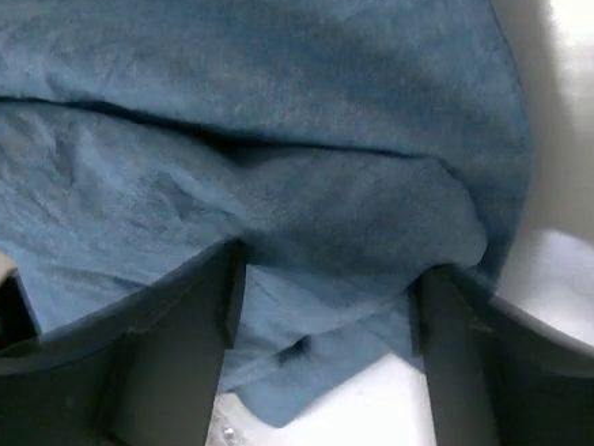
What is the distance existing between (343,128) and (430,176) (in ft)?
0.081

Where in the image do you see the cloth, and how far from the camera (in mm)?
[307, 204], 136 mm

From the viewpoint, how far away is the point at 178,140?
144 mm

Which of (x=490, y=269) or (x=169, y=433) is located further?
(x=490, y=269)

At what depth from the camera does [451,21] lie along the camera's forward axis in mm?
117

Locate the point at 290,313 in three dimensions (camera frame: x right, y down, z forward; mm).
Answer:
(-2, 28, 171)

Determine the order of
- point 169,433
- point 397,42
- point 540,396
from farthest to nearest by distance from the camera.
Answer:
point 397,42
point 169,433
point 540,396

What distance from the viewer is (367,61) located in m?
0.130

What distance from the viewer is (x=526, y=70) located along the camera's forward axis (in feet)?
0.384

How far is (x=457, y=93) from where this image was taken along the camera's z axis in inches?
4.90

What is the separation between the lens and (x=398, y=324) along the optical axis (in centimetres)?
16.4

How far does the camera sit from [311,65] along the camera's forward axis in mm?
134

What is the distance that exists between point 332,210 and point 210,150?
0.037 m

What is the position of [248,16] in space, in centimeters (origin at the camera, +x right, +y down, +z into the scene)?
(-1.3, -5.4, 13.9)

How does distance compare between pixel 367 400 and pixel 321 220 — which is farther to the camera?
pixel 367 400

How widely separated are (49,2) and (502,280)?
15.1 centimetres

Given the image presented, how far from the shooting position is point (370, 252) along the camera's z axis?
0.138m

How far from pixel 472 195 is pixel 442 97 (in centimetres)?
2.6
